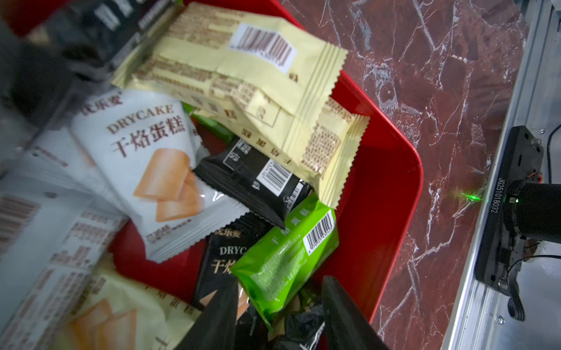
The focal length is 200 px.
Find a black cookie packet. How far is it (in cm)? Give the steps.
Pixel: (240, 171)
Endpoints: (214, 155), (293, 206)
Size in pixels = sqrt((293 - 214)**2 + (206 - 155)**2) = 94 px
Real size ~ 4.9 cm
Distance from the camera = focal length * real size / size in pixels = 200 * 4.9 / 94 = 10.4 cm
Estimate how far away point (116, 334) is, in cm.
9.1
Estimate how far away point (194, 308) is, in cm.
10.5
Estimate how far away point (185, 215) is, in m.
0.092
